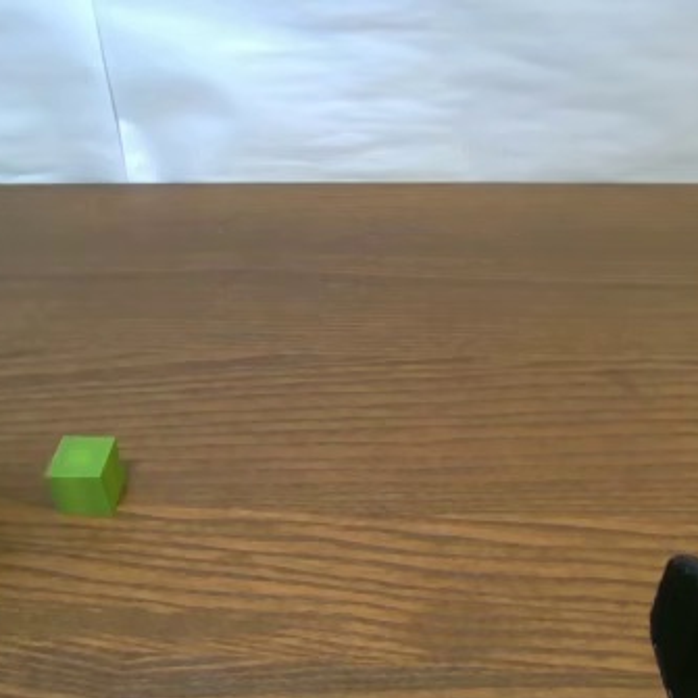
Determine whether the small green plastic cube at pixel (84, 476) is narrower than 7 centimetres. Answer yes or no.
Yes.
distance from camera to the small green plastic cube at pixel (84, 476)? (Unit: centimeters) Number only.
31.4
